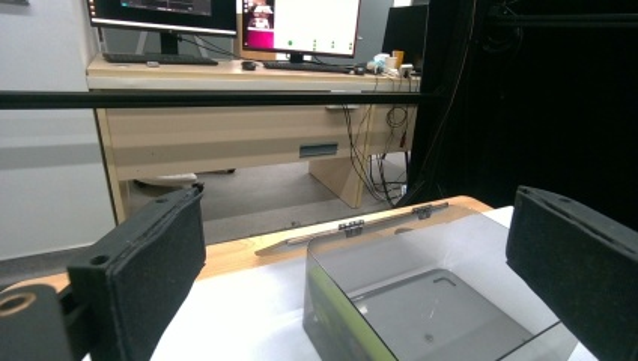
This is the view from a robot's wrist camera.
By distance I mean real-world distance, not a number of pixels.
The distance of the spot at pixel column 271, row 276 from the spot at pixel column 432, row 185 is about 133.8 cm.
The distance of the spot at pixel column 298, row 342 from the box seen at column 420, row 300 is about 15.8 cm.
The distance of the spot at pixel column 66, row 259 from the spot at pixel column 51, row 54 is about 76.1 cm.
The distance of the spot at pixel column 516, row 166 from the spot at pixel column 2, row 179 is about 195.2 cm.
The spot at pixel column 516, row 166 sits 141.6 cm from the camera.
